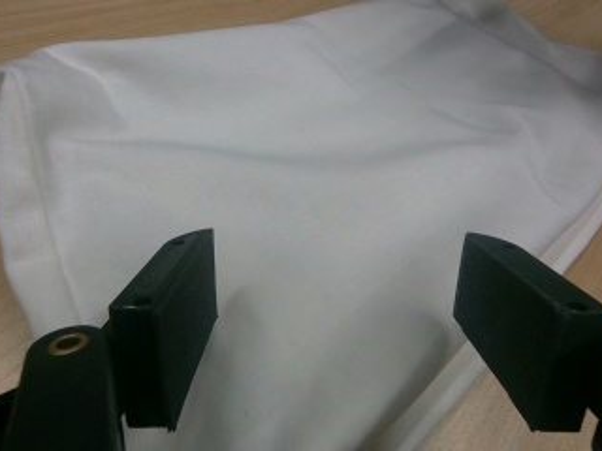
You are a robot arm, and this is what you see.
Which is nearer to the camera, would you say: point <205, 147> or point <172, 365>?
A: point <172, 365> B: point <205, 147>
A
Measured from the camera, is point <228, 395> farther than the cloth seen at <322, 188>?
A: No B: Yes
A
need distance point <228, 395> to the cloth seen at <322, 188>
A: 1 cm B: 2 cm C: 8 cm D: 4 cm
C
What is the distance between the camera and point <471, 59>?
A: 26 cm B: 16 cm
A
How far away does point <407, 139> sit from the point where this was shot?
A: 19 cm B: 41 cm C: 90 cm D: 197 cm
A
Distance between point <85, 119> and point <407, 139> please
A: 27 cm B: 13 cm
B
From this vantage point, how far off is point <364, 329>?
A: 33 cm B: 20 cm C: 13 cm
C
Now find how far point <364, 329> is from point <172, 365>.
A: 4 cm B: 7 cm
B
